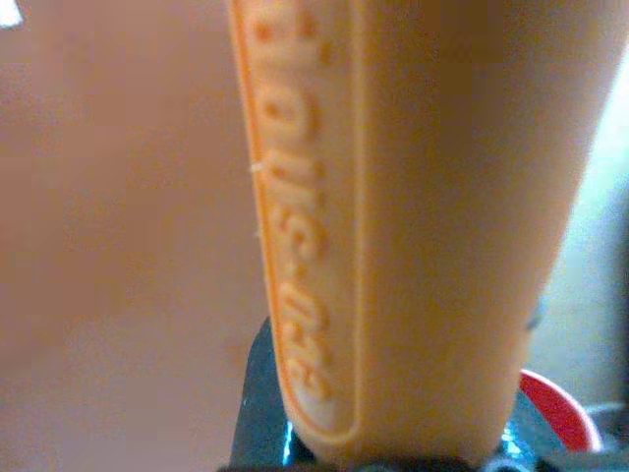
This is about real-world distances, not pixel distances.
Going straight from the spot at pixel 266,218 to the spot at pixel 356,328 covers 2.1 centimetres.
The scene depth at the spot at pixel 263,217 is 6.2 centimetres.
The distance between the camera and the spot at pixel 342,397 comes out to 6.4 centimetres.
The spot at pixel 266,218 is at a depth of 6.1 centimetres.
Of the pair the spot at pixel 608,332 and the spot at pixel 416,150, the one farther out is the spot at pixel 608,332.
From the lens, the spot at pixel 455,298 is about 5.3 centimetres away.
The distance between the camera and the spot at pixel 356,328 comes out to 5.8 centimetres.
